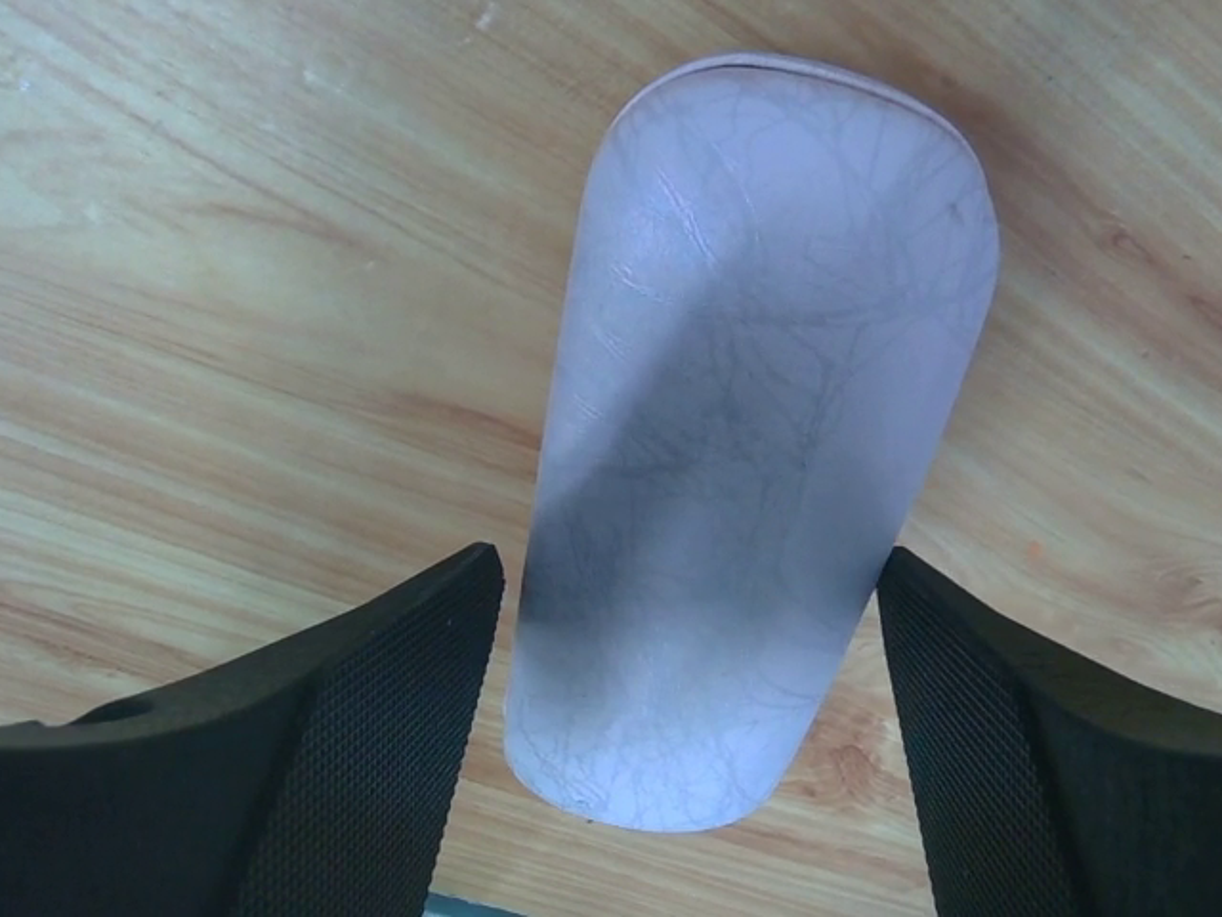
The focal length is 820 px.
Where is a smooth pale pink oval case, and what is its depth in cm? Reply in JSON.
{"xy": [789, 253], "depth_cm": 10.8}
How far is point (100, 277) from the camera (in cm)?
14.0
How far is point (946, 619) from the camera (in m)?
0.108
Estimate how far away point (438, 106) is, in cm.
12.7
